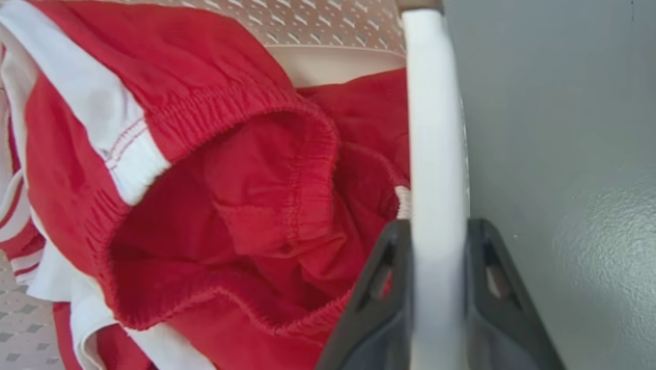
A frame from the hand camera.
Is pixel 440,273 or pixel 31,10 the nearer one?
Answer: Comparing pixel 440,273 and pixel 31,10, the smaller distance from the camera belongs to pixel 440,273.
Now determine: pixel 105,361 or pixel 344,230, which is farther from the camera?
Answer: Between pixel 105,361 and pixel 344,230, the one lying at greater depth is pixel 105,361.
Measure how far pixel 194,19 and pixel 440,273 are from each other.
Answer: The distance separating pixel 194,19 and pixel 440,273 is roughly 15.3cm.
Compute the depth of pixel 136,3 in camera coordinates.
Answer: The distance from the camera to pixel 136,3 comes out to 20.2cm.
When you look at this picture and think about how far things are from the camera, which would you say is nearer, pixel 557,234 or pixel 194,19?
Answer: In this photo, of pixel 557,234 and pixel 194,19, the one closer to the camera is pixel 194,19.
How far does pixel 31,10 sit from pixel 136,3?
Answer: The segment joining pixel 136,3 and pixel 31,10 has a length of 3.7cm.
